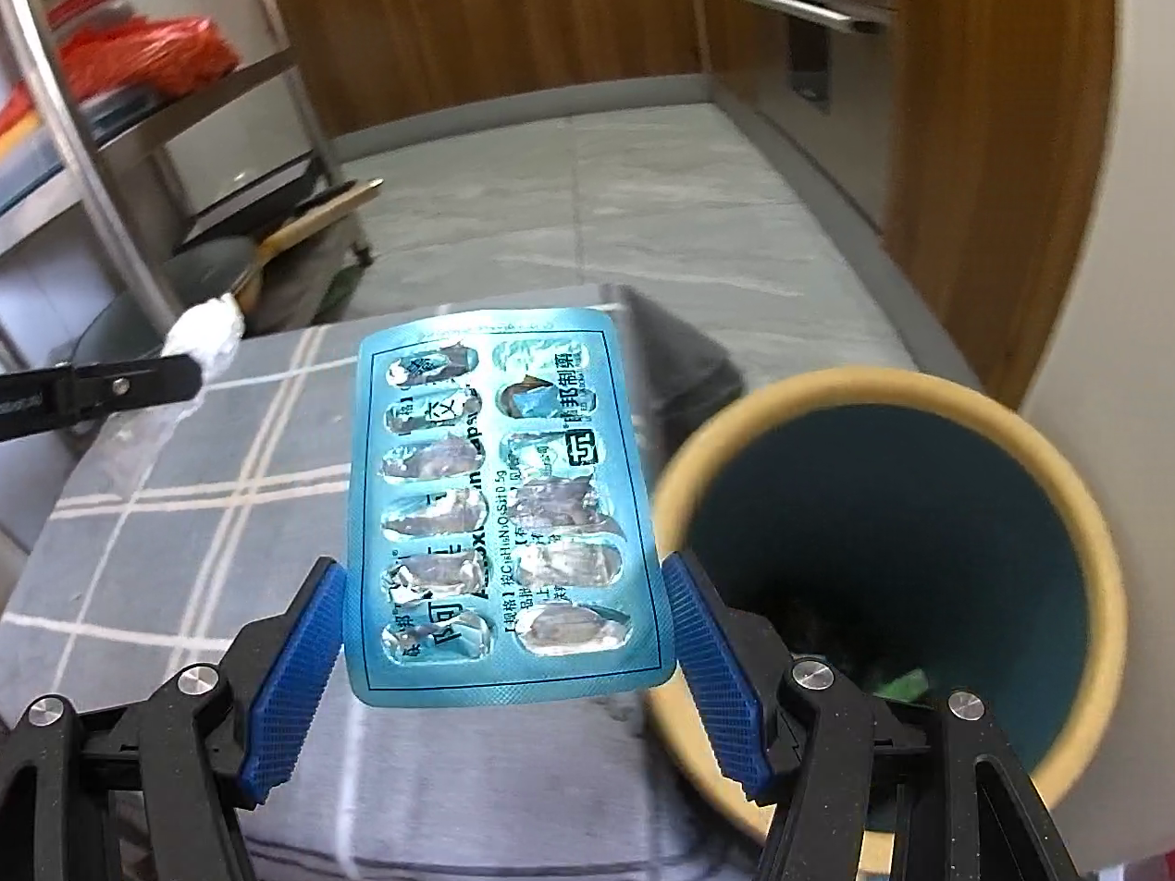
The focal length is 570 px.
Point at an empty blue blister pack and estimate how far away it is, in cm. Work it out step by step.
Pixel: (508, 496)
Opposite edges: (347, 520), (646, 493)
Size in pixels = sqrt((646 - 347)**2 + (520 - 493)**2) = 300 px
True size ~ 6.6 cm
Distance = focal length * true size / size in pixels = 570 * 6.6 / 300 = 12.5 cm
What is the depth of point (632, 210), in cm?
101.1
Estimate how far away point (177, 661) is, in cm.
27.7
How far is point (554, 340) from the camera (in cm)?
14.1
